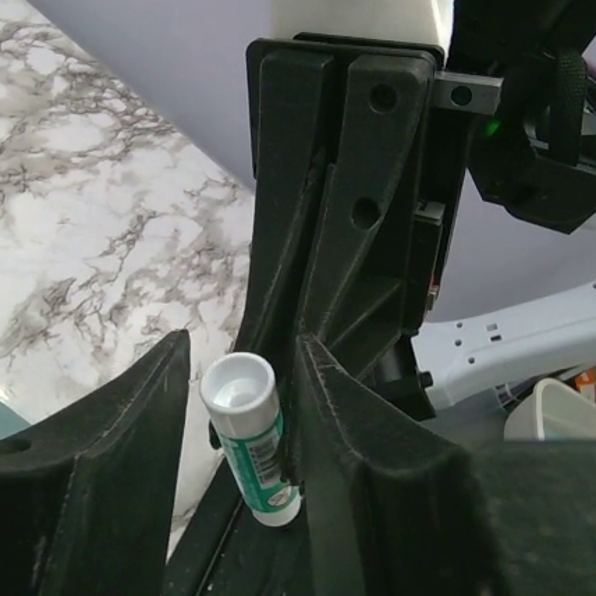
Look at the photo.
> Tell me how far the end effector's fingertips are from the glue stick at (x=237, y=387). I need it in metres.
around 0.013 metres
